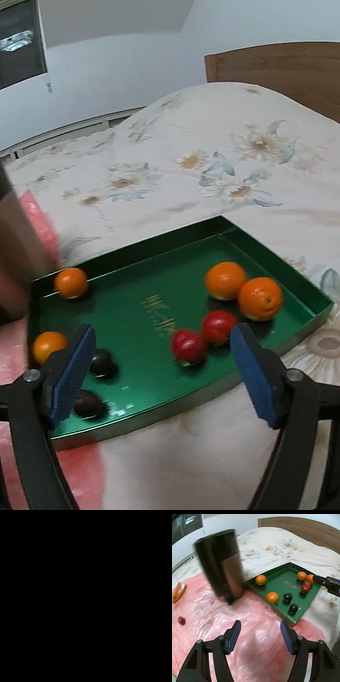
- depth at the flowered quilt near (272, 547) (m): 0.57
- distance the point at (270, 621) to the point at (225, 571) (m): 0.18
- nearest pick (the tray near (280, 586), the pink sheet near (210, 617)): pink sheet
- the point at (240, 580) depth value (m): 0.26
- more remote of the point at (211, 572) and the point at (225, 571): point at (225, 571)
- greater camera distance (the point at (312, 548), the point at (229, 589)): point at (312, 548)
- estimated depth of the point at (235, 588) (m): 0.26
